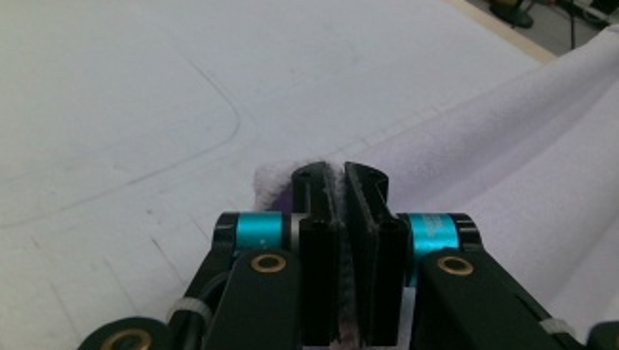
please estimate depth for the towel near (501, 151)
Tell me briefly. From where the picture was taken, the towel near (501, 151) is about 21.1 cm away.
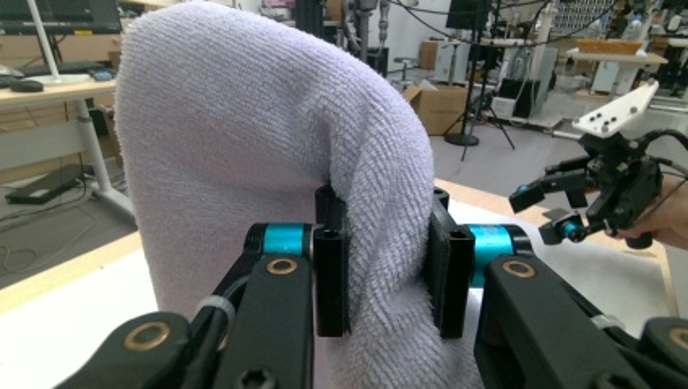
please estimate depth for the towel near (268, 153)
Tell me briefly. From where the picture was taken, the towel near (268, 153) is about 9.2 cm away.
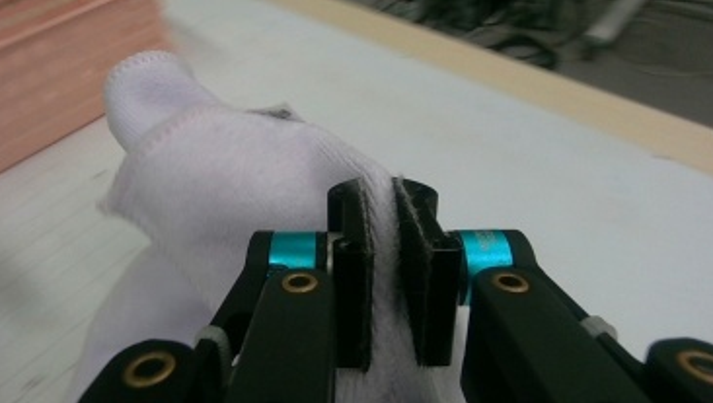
please estimate depth for the spot at (680, 213)
Tell me briefly. From where the picture was taken, the spot at (680, 213) is about 25.4 cm away.
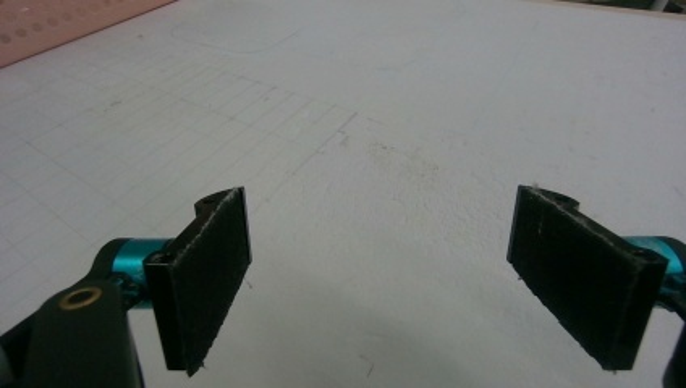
please estimate depth for the spot at (638, 282)
Tell me briefly. From where the picture was taken, the spot at (638, 282) is about 6.2 cm away.
